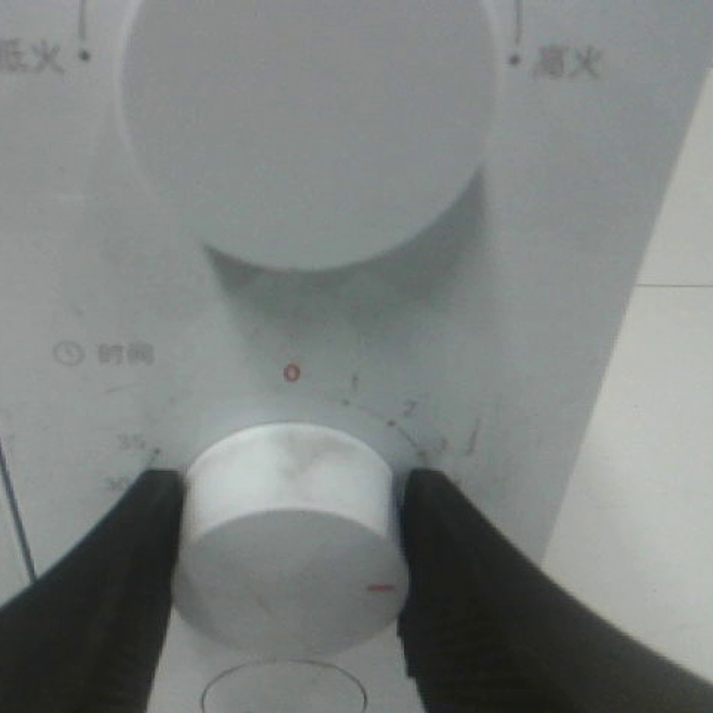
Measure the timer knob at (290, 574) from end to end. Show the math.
Physical size ~ 3.8 cm
Opposite edges: (290, 424), (290, 658)
Apparent size = 658 - 424 = 234 px
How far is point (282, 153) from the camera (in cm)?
7.4
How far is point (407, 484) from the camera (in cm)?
11.6
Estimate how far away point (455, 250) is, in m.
0.097
